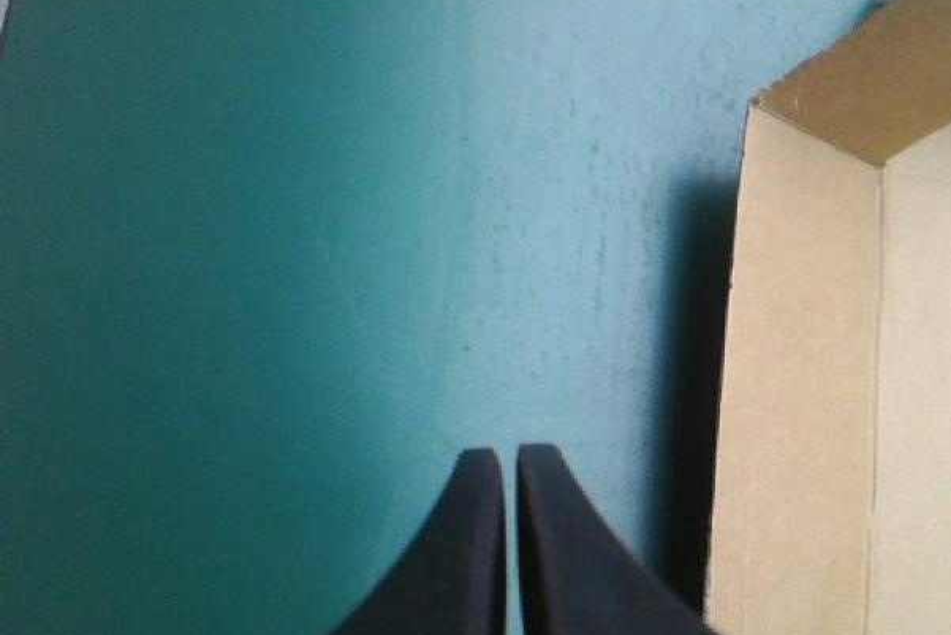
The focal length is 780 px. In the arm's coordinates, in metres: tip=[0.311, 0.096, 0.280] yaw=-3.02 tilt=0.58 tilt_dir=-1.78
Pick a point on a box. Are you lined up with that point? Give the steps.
Box: pixel (860, 575)
Spot straight below the gripper: (400, 467)
Error right in the image: about 0.204 m
Error up in the image: about -0.054 m
Image right, in the arm's axes = (cos(yaw), sin(yaw)) = (cos(-3.02), sin(-3.02)) = (-0.993, -0.121)
Image up, in the arm's axes = (-sin(yaw), cos(yaw)) = (0.121, -0.993)
Move = error right * image right + error up * image up = 0.204 * (-0.993, -0.121) + (-0.054) * (0.121, -0.993) = (-0.209, 0.029) m
Target = tip + move = (0.311, 0.096) + (-0.209, 0.029) = (0.102, 0.125) m
Length of the move = sqrt((-0.209)^2 + 0.029^2) = 0.211 m
Lined up (within 0.02 m)? 0.211 >= 0.02, so no
